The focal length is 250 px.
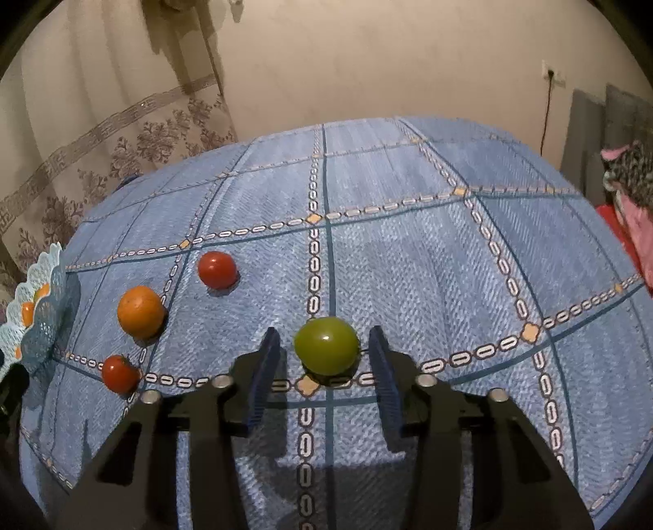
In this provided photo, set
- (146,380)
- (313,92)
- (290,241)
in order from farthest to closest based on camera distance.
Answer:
(313,92)
(290,241)
(146,380)

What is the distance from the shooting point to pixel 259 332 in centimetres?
14.3

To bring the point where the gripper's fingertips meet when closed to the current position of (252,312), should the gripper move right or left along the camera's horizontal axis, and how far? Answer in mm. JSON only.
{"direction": "left", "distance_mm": 47}

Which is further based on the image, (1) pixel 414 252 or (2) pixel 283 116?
(2) pixel 283 116

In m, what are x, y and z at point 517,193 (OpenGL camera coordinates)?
(0.181, 0.071, -0.177)

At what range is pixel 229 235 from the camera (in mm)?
209

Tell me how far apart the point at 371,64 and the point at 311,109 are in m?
0.313

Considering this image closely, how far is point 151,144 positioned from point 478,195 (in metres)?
0.777

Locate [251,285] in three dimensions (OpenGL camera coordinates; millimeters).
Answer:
(-50, -12, -168)

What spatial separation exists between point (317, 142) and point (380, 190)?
171 mm

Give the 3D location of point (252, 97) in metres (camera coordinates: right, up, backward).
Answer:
(-0.300, 0.711, -0.833)

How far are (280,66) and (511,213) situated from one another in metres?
1.000

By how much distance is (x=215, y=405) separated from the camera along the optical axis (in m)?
0.061

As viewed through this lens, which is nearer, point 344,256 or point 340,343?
point 340,343

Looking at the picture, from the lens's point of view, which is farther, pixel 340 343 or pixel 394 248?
pixel 394 248

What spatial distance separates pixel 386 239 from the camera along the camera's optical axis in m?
0.173

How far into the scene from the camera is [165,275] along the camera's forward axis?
191mm

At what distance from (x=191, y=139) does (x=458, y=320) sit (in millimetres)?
1044

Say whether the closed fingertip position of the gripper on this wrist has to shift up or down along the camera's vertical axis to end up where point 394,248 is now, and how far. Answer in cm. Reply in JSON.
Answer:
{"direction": "up", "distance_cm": 5.0}

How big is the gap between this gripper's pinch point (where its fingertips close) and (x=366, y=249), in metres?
0.071

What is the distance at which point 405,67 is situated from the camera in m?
0.711

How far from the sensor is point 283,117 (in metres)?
0.904

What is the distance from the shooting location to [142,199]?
305 mm

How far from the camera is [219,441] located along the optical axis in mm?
48

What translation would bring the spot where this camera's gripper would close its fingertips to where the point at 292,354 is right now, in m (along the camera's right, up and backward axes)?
(-0.018, -0.010, -0.001)

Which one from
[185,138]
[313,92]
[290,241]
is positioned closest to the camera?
[290,241]

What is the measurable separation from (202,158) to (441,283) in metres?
0.434
